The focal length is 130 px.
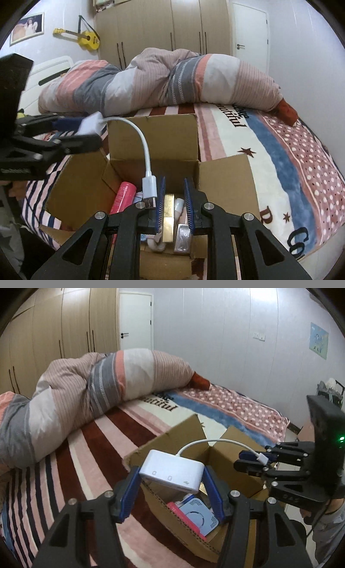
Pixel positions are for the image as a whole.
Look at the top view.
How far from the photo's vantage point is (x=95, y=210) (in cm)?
16.6

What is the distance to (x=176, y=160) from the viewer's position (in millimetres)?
199

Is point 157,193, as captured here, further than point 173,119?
No

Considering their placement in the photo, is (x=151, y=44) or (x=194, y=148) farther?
(x=151, y=44)

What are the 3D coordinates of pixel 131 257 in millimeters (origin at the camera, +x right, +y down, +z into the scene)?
(-17, 48, 40)

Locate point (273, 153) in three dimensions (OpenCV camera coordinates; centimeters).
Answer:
(30.9, 1.9, 31.8)

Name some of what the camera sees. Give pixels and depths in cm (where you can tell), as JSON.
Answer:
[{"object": "pink tube", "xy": [123, 199], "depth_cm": 21.3}, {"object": "gold bar", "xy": [168, 217]}, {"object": "silver bar", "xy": [183, 239], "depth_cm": 17.3}, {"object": "cardboard box", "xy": [172, 138], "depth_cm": 19.5}, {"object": "rolled striped duvet", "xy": [163, 81], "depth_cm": 57.7}]

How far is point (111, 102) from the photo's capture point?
0.545 m

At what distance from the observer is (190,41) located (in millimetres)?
1463

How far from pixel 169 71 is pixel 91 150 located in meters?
0.593

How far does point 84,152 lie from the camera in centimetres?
10.9

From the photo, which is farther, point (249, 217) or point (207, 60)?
point (207, 60)

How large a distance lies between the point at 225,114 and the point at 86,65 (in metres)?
0.816

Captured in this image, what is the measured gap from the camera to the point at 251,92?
0.465m

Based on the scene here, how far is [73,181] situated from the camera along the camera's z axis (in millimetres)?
130

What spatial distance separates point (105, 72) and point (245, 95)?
0.746m

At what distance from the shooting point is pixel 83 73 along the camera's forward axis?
53.7 cm

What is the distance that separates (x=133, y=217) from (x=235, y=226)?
61 mm
